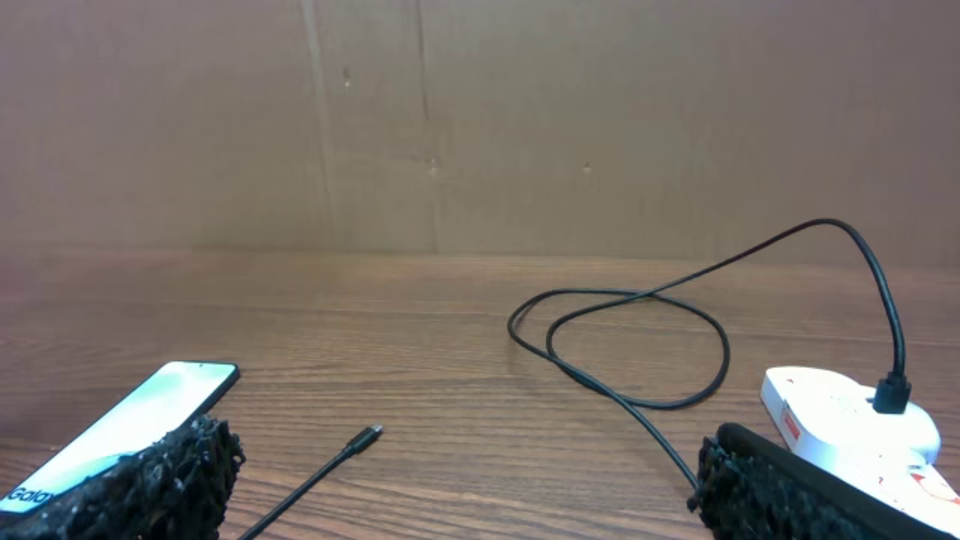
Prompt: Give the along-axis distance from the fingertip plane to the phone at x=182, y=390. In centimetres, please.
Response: The phone at x=182, y=390 is 25.3 centimetres ahead.

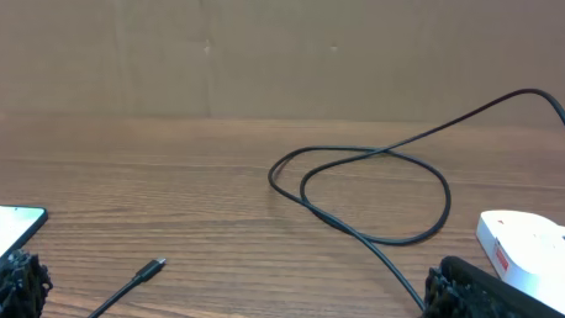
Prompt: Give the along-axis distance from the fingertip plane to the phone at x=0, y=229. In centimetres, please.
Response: The phone at x=0, y=229 is 25.4 centimetres ahead.

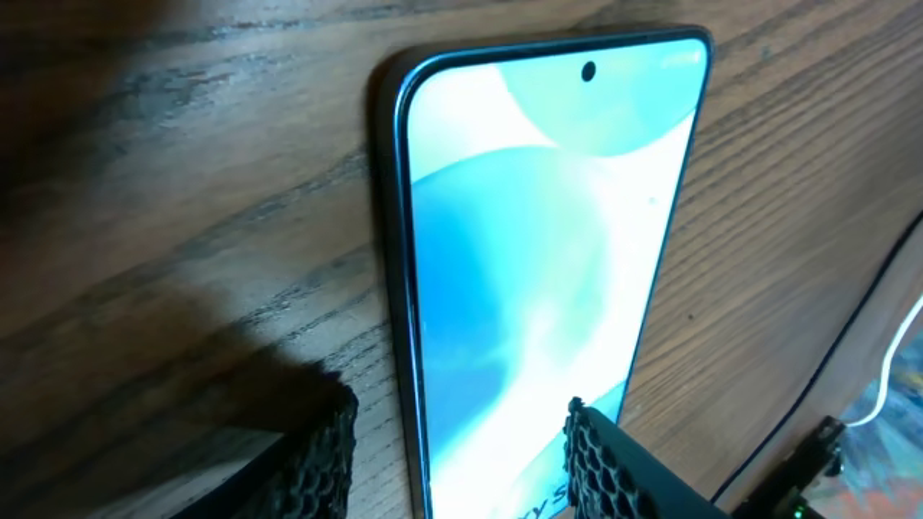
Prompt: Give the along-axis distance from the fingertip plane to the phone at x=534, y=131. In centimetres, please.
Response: The phone at x=534, y=131 is 0.9 centimetres ahead.

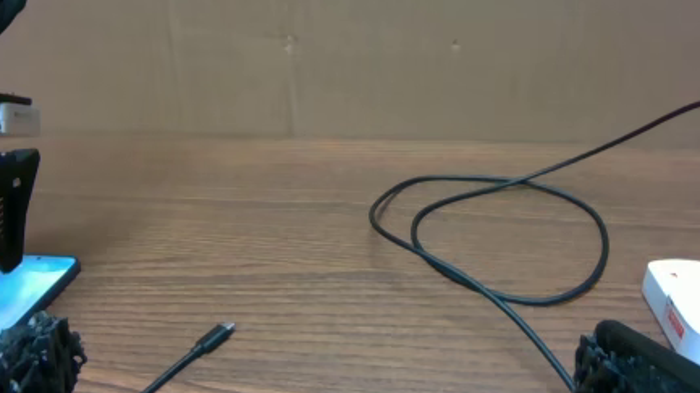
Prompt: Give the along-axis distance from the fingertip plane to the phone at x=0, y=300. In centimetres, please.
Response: The phone at x=0, y=300 is 23.4 centimetres ahead.

